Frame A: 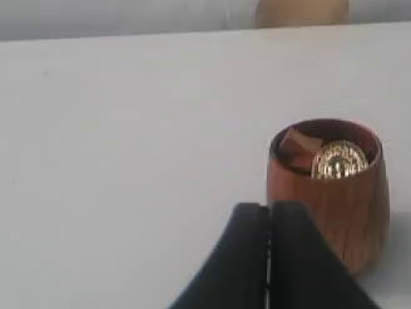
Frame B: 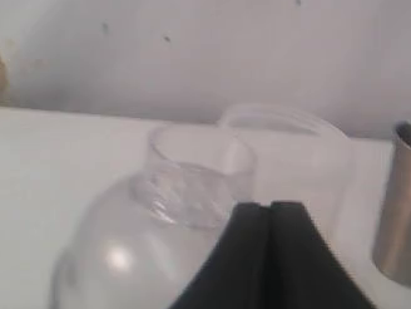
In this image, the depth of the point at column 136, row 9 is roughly 66.7cm.
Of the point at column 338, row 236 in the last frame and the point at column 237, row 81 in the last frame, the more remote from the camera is the point at column 237, row 81 in the last frame.
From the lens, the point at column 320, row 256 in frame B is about 9.4cm away.
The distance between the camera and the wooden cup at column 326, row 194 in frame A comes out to 34.2cm.
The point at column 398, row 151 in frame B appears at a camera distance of 50.8cm.
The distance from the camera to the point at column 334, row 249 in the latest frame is 56.3cm.
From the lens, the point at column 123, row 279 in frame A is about 39.2cm away.
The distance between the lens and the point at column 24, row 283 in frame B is 43.5cm.
